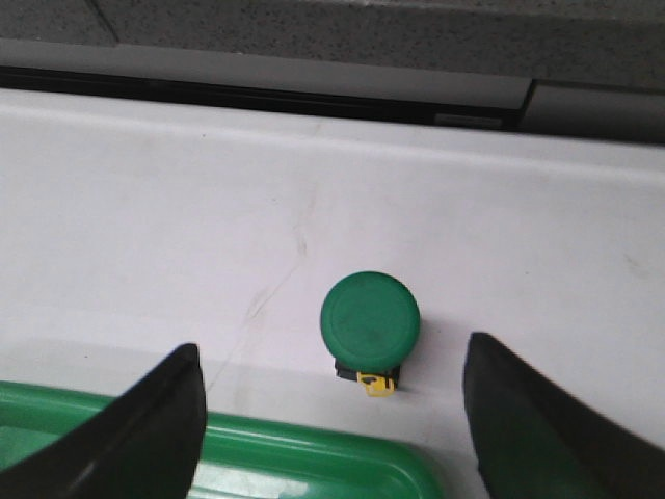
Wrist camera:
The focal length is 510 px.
Query: Would the green button make it through a 0.06 m-wide passage? True or false?
Result: true
Query: How far apart are the green button near (370, 316) and the green tray near (253, 457) in real space, point to point?
Result: about 0.094 m
